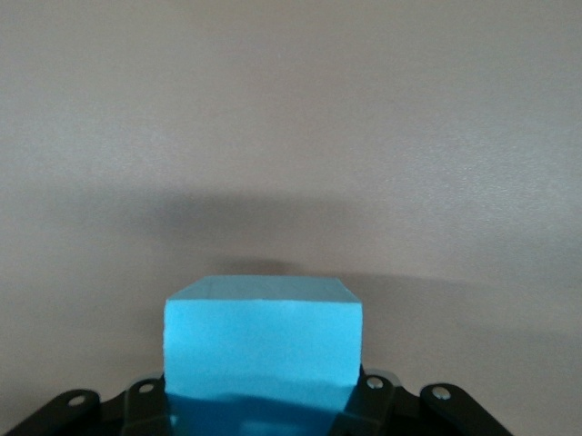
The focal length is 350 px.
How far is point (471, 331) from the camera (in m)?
0.21
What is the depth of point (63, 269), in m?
0.25
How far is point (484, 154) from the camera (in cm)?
20.4
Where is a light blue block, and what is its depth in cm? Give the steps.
Pixel: (261, 350)
Edges: (165, 356), (360, 356)
Size in the image = 360 - 165 = 195 px
True size ≈ 6.0 cm
Distance = focal length * true size / size in the image = 350 * 6.0 / 195 = 10.8 cm
